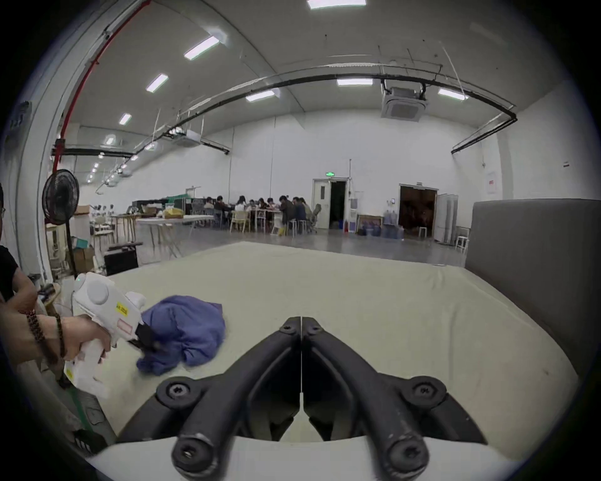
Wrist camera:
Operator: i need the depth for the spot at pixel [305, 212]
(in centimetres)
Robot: The spot at pixel [305, 212] sits about 545.5 centimetres away.
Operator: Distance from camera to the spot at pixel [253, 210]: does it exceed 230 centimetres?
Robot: Yes
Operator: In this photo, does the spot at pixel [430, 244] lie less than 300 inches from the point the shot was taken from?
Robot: Yes
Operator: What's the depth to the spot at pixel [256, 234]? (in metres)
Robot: Approximately 5.199 metres.
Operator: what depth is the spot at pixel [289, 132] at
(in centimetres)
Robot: Close to 702.0 centimetres.
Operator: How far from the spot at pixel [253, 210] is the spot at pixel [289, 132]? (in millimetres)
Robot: roughly 4175 millimetres
